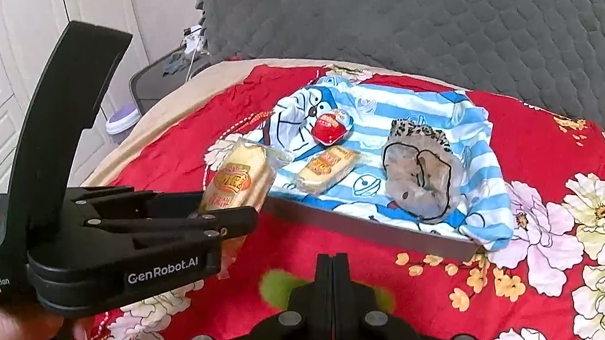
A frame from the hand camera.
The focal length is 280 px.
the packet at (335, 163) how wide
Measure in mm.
44 millimeters
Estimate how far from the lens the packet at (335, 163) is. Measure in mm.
355 millimeters
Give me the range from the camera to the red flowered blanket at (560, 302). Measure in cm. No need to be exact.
20 centimeters
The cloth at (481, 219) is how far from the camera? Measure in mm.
253 millimeters
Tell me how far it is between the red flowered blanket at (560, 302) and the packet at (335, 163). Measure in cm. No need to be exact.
31 centimeters
